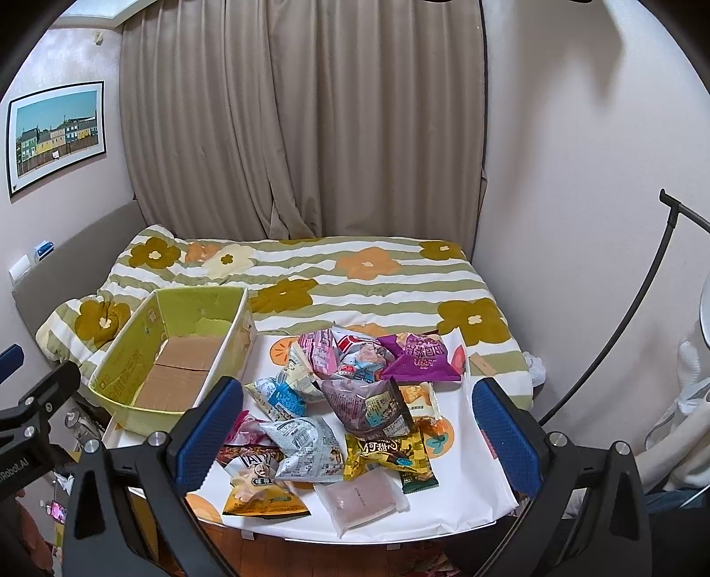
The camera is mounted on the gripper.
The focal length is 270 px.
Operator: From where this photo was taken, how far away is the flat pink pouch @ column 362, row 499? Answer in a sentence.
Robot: Measured from the camera, the flat pink pouch @ column 362, row 499 is 284 millimetres away.
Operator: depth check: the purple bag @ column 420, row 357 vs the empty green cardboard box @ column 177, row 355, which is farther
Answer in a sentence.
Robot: Comparing the empty green cardboard box @ column 177, row 355 and the purple bag @ column 420, row 357, the more distant object is the empty green cardboard box.
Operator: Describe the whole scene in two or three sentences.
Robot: A bedroom holds a bed with a patterned cover, and in front of it is a table piled with assorted snack-like packets beside an open box. Long curtains hang behind the bed and a framed picture is on the left wall. Dark gripper arms with padded tips reach in from the lower corners.
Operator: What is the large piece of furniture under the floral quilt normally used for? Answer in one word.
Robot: Sleeping
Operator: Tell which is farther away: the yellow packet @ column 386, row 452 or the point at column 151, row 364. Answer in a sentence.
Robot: When the yellow packet @ column 386, row 452 and the point at column 151, row 364 are compared by camera distance, the farther is the point at column 151, row 364.
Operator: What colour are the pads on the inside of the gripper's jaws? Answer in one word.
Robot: Blue
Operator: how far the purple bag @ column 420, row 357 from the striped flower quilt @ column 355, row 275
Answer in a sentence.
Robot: In the real scene, the purple bag @ column 420, row 357 and the striped flower quilt @ column 355, row 275 are separated by 736 millimetres, point to point.
